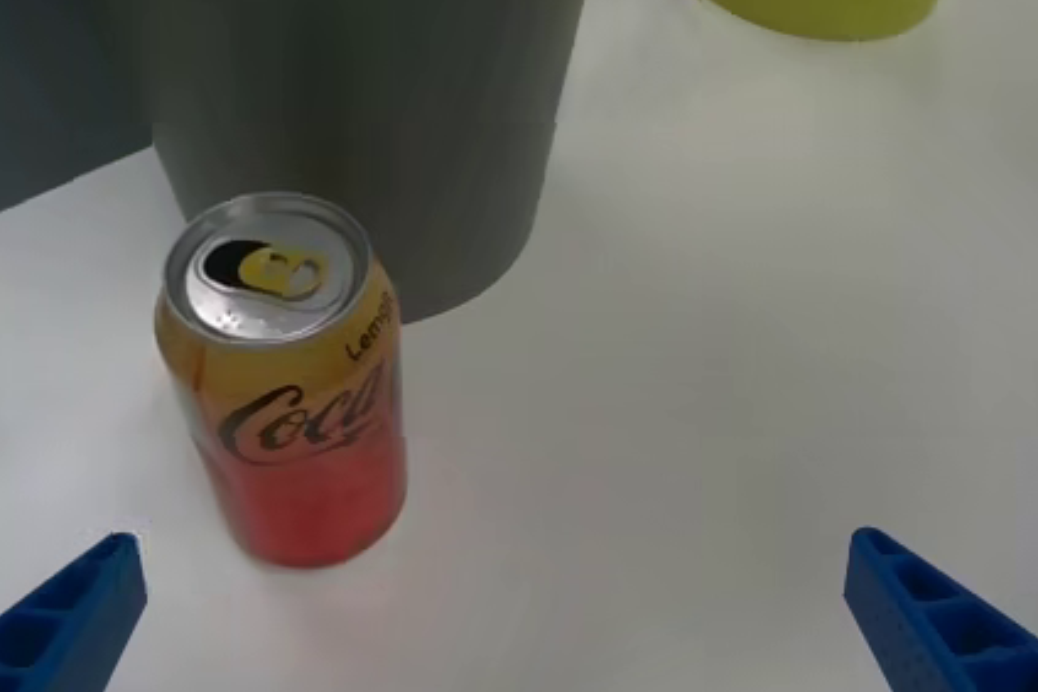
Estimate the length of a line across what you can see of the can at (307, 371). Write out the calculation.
Actual span ≈ 6.0 cm
Endpoints: (188, 417), (399, 337)
Span in the image = sqrt((399 - 188)^2 + (417 - 337)^2) = 226 px
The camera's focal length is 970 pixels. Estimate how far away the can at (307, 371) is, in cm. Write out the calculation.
Distance = focal length * actual span / span in the image = 970 * 6.0 / 226 = 25.8 cm
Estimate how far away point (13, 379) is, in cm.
37.4
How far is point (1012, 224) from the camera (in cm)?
46.0
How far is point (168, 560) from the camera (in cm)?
32.8
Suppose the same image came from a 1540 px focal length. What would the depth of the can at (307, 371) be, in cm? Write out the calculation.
Distance = focal length * actual span / span in the image = 1540 * 6.0 / 226 = 40.9 cm
